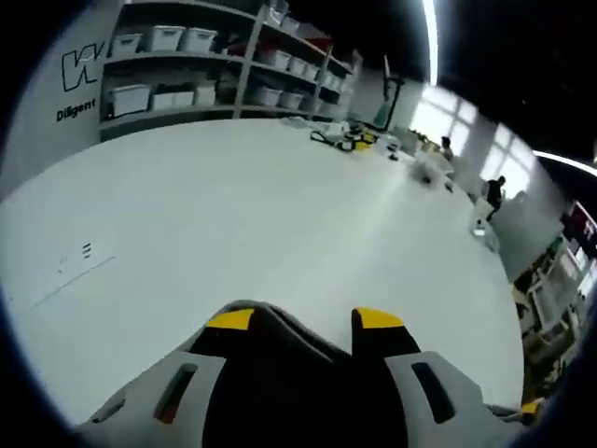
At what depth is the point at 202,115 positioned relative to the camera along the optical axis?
7.171ft

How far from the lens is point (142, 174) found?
0.269 m

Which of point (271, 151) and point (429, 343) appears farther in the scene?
point (271, 151)

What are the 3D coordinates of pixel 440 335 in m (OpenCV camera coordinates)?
(0.153, 0.124, 0.152)

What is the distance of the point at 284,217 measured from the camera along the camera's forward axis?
262 millimetres

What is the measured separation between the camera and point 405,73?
346.4 cm

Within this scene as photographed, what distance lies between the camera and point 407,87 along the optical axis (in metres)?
3.651

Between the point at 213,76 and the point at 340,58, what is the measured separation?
285.4 centimetres

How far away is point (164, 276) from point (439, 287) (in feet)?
1.067

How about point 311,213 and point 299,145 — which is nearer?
point 311,213

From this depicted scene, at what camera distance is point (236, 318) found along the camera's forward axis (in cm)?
8.9

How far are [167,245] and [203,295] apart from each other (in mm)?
74

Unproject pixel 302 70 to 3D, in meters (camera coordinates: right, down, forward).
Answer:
(0.010, -2.232, 2.270)

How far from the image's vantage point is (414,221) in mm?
358

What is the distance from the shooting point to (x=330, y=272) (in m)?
0.203

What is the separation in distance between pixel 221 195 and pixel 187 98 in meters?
2.220

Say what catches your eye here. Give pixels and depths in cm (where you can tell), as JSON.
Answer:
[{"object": "bare white table", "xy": [280, 214], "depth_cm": 26.6}, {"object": "grey towel", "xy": [270, 322]}]
